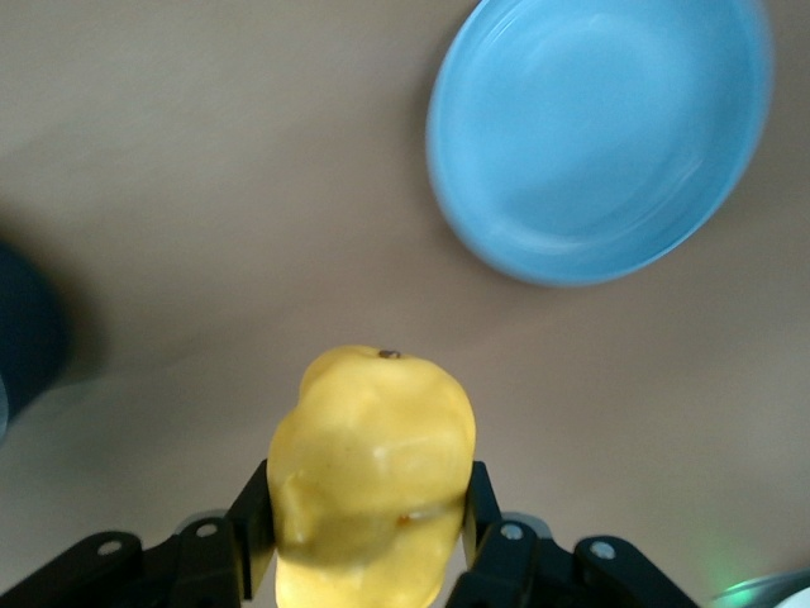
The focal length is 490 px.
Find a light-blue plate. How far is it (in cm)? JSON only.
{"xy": [595, 126], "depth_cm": 30.9}
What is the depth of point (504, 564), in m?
0.10
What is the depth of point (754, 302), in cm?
36.9
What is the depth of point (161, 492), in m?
0.45
